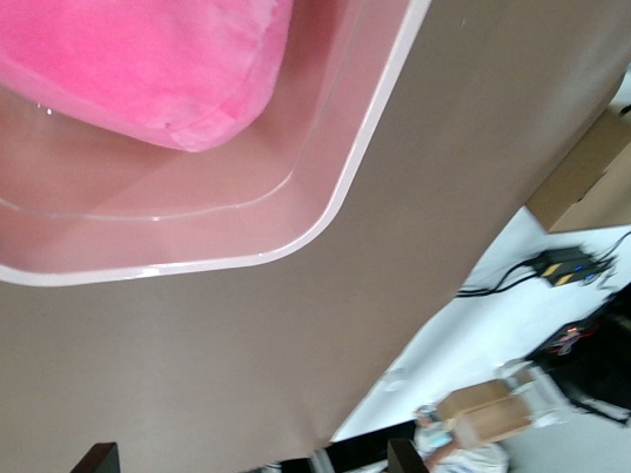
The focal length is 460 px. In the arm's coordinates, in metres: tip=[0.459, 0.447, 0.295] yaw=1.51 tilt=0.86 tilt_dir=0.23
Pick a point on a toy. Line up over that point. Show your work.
Toy: at (131, 66)
Where the gripper would land: (151, 112)
Gap right in the image ≈ -0.005 m
Gap up in the image ≈ 0.029 m
Image right, in the arm's axes = (cos(yaw), sin(yaw)) = (cos(1.51), sin(1.51)) = (0.061, 0.998)
Image up, in the arm's axes = (-sin(yaw), cos(yaw)) = (-0.998, 0.061)
Move = gap right × image right + gap up × image up = -0.005 × (0.061, 0.998) + 0.029 × (-0.998, 0.061) = (-0.029, -0.003) m
Goal = tip + move = (0.459, 0.447) + (-0.029, -0.003) = (0.430, 0.444) m
Distance to move = √((-0.029)² + (-0.003)²) = 0.029 m
Lined up to begin with (within 0.02 m)? 0.029 ≥ 0.02, so no
